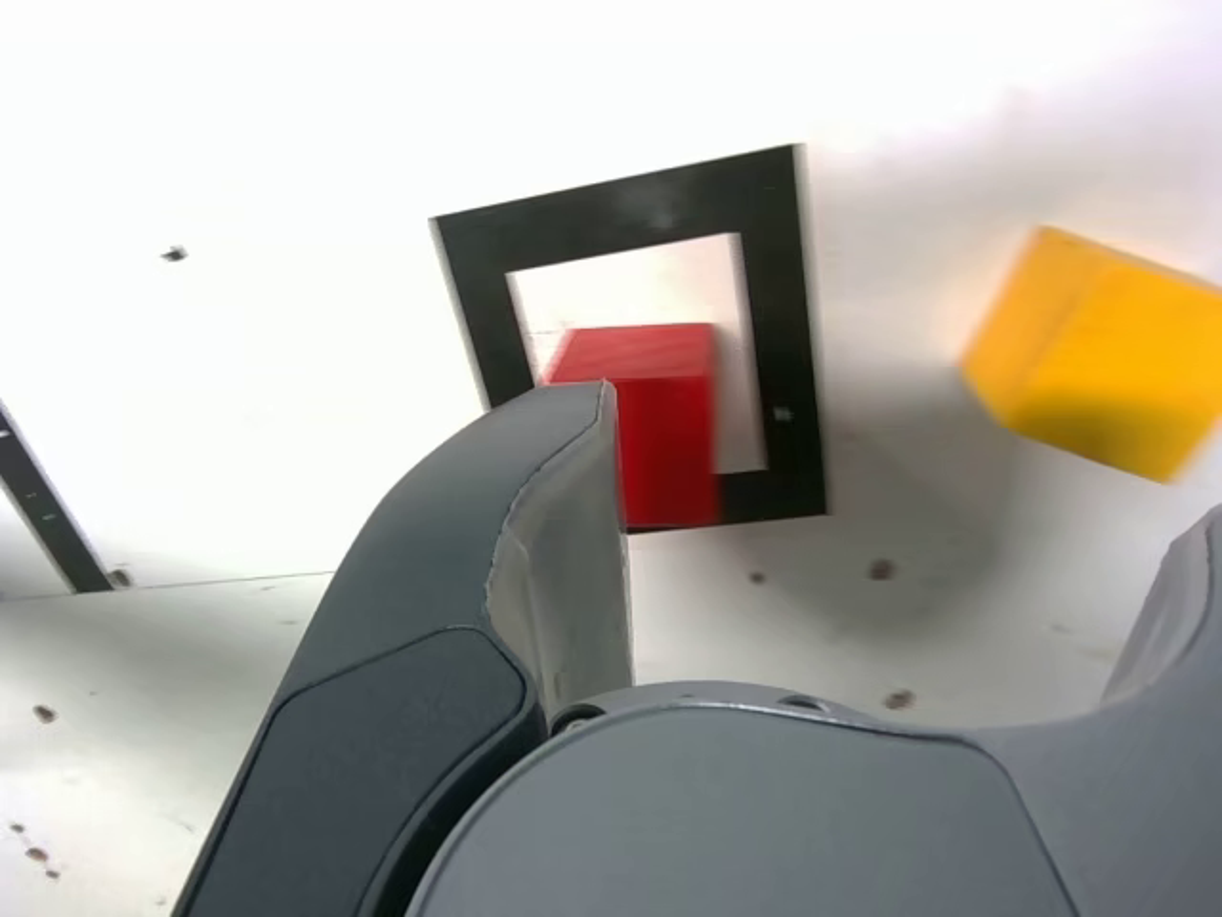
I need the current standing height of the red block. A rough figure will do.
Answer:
0.04 m.
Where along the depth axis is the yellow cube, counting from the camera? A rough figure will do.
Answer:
0.15 m.
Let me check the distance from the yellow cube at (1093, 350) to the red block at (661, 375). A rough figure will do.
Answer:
0.09 m.
